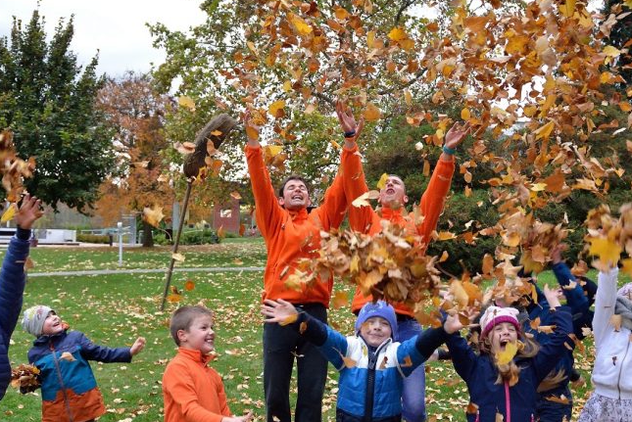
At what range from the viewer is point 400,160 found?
1649 centimetres

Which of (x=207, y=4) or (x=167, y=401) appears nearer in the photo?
(x=167, y=401)

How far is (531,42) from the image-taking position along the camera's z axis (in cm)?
408

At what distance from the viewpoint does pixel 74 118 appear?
22.5 m

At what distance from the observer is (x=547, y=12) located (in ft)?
13.3

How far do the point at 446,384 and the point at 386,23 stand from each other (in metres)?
11.9

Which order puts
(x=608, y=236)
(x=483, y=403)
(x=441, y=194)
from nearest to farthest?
(x=608, y=236)
(x=483, y=403)
(x=441, y=194)

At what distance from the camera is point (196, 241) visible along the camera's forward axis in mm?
39680

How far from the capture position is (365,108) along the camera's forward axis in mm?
4879

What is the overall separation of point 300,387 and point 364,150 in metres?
12.1

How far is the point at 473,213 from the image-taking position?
14872 mm

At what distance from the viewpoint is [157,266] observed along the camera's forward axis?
2171cm

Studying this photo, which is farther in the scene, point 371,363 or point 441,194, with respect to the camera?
point 441,194

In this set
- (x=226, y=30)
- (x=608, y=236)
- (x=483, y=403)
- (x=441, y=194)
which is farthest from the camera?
(x=226, y=30)

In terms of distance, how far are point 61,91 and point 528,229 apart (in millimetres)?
22095

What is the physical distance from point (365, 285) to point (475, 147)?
1442 mm

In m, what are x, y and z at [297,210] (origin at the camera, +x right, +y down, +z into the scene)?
(-0.12, -0.01, 4.80)

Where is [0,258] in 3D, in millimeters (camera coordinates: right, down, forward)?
(-11136, 1714, 25374)

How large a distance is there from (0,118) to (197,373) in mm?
19837

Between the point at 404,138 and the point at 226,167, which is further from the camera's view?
the point at 226,167

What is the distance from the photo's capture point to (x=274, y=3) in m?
4.84

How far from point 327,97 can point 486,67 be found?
2649 mm

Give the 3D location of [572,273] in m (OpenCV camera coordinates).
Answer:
(1.53, 0.37, 4.01)
